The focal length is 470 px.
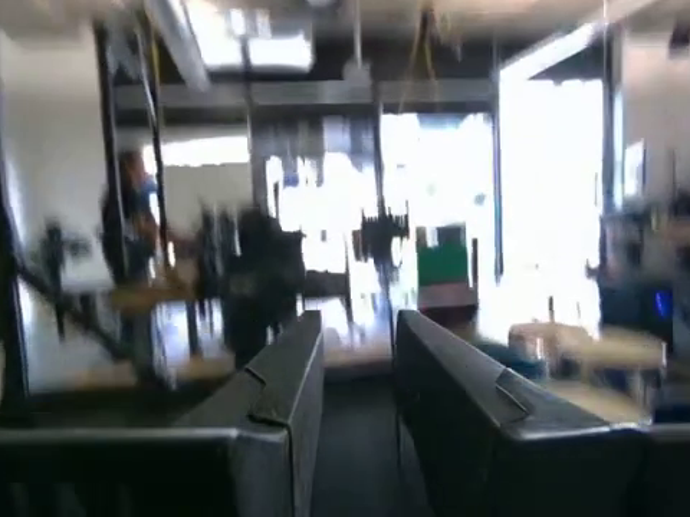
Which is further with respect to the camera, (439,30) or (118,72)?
(439,30)

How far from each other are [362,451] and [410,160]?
2581mm

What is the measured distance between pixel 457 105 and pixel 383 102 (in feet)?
1.577

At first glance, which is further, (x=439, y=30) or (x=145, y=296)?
(x=439, y=30)

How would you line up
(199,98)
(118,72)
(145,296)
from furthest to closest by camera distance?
(199,98) > (118,72) > (145,296)

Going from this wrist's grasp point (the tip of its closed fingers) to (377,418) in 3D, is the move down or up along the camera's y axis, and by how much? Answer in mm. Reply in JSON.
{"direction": "down", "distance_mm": 193}

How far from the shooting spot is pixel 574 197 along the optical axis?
9.603ft

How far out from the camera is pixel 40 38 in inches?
84.37

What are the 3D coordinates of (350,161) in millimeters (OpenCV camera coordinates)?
(28, -599, 2894)

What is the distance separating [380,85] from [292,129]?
630mm

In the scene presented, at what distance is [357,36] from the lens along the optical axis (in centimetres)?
291.9

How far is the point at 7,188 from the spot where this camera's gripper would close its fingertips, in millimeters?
659

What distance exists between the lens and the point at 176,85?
8.887 feet

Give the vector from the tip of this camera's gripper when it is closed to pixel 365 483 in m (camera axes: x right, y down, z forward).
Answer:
(0.016, 0.211, 0.367)

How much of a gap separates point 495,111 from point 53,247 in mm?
2608

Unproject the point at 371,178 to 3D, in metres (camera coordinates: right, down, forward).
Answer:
(0.162, -0.495, 2.915)

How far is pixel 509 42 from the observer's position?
2954 mm

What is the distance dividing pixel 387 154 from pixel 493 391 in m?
2.950

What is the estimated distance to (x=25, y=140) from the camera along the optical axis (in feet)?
6.983

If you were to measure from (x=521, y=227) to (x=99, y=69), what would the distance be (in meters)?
2.545

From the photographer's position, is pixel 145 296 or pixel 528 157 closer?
pixel 145 296

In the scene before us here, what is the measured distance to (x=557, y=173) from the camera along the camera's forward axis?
2.958 meters

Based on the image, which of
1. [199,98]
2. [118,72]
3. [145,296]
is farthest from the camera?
[199,98]

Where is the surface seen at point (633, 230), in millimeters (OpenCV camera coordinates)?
(1686, -165, 2800)

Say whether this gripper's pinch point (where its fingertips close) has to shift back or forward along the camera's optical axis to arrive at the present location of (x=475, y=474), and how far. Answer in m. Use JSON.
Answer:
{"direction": "back", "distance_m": 0.039}

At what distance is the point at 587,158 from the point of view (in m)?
2.909

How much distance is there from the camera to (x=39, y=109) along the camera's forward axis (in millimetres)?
2156
